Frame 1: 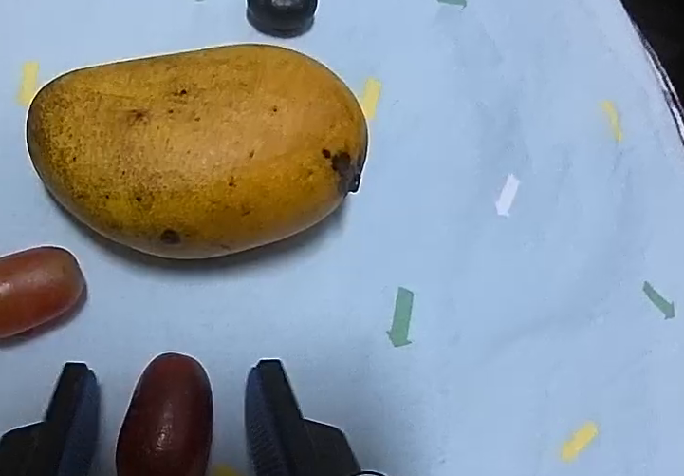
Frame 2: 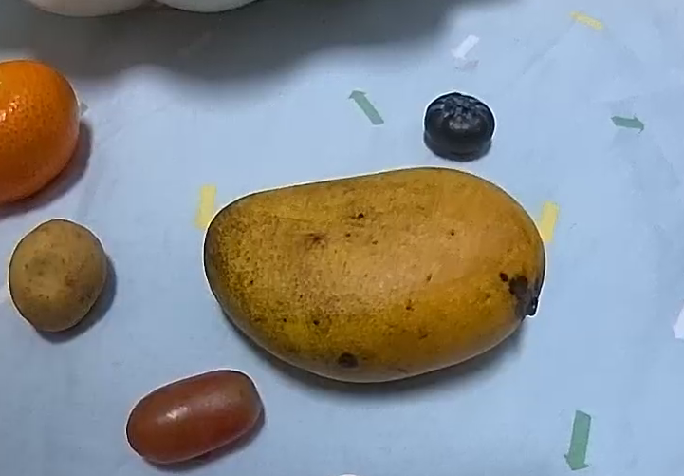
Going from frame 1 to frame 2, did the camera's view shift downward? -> no
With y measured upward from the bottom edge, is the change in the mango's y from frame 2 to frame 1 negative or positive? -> positive
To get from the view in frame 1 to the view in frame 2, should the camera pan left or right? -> left
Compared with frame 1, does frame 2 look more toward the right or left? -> left
